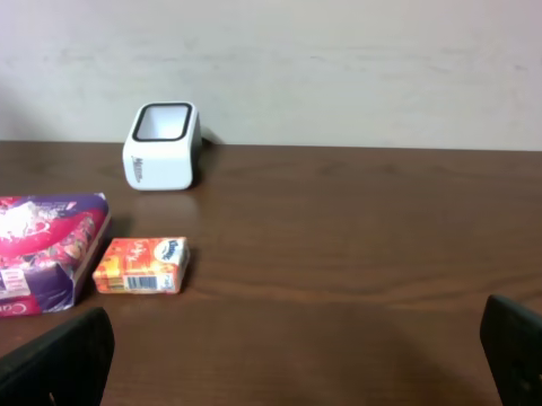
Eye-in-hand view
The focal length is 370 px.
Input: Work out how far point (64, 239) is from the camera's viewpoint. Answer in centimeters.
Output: 30.8 centimeters
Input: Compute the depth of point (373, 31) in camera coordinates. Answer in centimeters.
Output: 49.8 centimeters
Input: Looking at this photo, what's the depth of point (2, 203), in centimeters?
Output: 35.4 centimeters
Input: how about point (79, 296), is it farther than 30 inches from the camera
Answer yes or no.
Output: No
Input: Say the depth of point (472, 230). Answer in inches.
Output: 15.3 inches
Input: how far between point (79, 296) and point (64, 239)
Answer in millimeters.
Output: 52 millimeters
